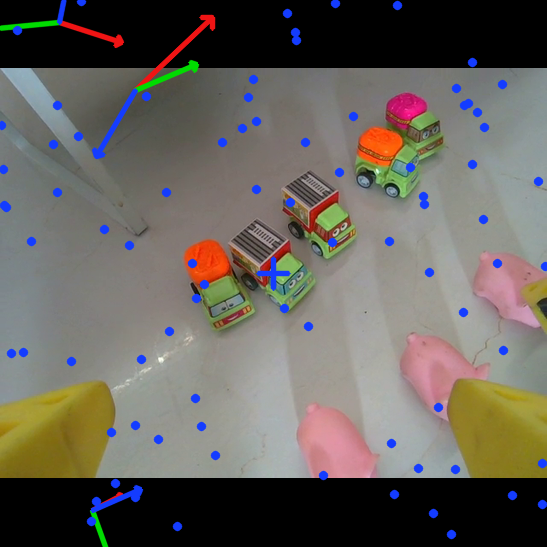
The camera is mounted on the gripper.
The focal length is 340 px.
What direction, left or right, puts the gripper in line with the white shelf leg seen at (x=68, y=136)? Left
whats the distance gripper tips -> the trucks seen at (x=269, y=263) 11.3 cm
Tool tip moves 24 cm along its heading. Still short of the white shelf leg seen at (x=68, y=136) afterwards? No
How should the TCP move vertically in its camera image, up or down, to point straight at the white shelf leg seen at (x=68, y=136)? Up
